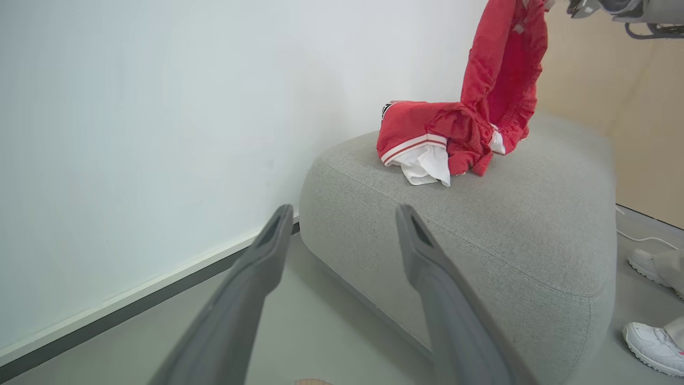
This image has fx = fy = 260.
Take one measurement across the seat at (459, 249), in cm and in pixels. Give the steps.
Actual size ≈ 66.2 cm
Opposite edges: (298, 249), (616, 249)
Size in pixels = 616 - 298 = 318 px
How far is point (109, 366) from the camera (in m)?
0.431
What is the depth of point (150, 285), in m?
0.511
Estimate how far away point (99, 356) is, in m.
0.440
